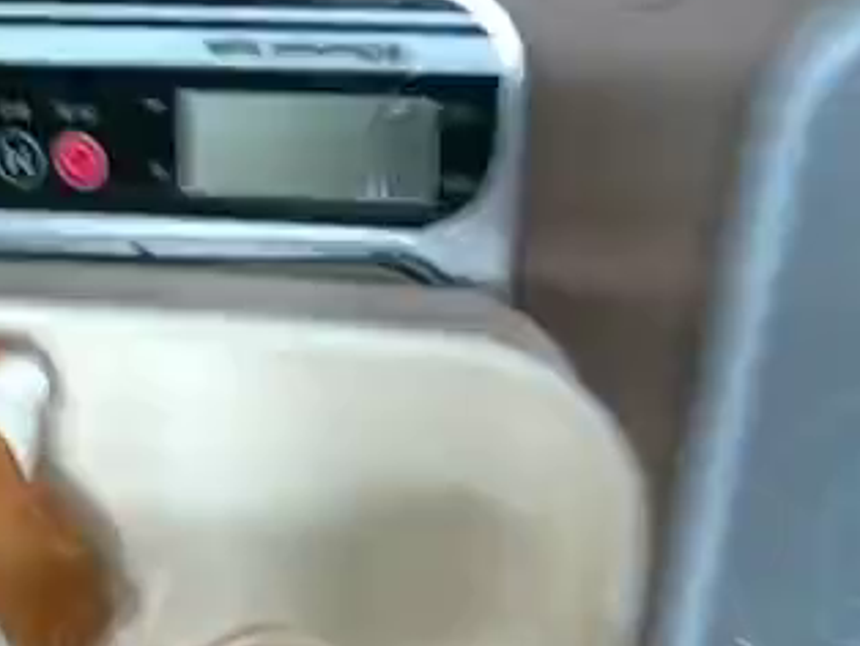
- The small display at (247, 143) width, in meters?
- about 0.023 meters
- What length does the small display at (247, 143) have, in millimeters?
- about 56 millimeters
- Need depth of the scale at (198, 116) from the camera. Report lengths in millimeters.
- about 227 millimeters
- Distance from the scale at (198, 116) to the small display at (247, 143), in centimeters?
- about 1.2 centimeters
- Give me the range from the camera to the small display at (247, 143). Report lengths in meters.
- about 0.227 meters
